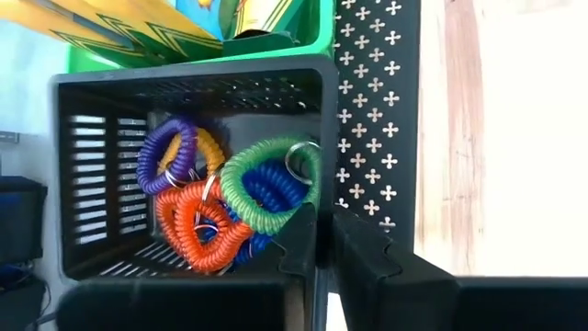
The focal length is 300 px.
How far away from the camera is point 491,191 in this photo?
9.75 inches

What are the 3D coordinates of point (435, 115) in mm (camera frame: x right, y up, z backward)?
(125, 48, -267)

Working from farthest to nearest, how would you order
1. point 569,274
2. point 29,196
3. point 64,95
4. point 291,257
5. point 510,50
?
point 29,196, point 510,50, point 569,274, point 64,95, point 291,257

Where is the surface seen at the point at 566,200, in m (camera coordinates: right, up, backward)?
(0.210, -0.025, -0.229)

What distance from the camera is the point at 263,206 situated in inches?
5.71

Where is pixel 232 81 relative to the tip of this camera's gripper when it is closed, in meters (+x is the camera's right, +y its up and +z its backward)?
(-0.037, 0.055, -0.015)

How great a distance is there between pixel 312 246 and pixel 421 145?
227 mm

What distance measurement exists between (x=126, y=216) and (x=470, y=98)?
28.5 centimetres

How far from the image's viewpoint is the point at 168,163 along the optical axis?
182 mm

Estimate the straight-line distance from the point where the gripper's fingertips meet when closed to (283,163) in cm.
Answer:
5.1

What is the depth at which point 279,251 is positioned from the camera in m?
0.070

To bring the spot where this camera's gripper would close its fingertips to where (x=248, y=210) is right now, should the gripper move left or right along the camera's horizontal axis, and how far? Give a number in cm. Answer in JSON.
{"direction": "left", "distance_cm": 3.2}

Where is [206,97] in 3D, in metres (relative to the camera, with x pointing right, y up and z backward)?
(-0.047, 0.036, -0.154)

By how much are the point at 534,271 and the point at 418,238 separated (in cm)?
8.8

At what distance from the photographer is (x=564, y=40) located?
234mm

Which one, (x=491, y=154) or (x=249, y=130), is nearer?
(x=249, y=130)

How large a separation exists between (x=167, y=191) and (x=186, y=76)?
0.272 feet

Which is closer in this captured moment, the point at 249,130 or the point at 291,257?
the point at 291,257

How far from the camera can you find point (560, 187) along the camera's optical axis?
0.231 metres

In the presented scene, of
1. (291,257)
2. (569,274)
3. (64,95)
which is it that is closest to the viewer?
(291,257)

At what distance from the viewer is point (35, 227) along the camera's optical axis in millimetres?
1723

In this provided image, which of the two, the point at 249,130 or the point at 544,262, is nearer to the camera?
the point at 249,130

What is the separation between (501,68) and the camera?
24.9 centimetres

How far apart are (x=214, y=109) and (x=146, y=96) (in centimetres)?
3.7

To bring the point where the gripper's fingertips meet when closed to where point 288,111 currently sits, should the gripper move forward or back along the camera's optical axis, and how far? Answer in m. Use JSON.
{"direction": "forward", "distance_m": 0.055}

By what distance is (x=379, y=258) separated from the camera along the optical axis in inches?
2.59

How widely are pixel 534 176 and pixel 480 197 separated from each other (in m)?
0.041
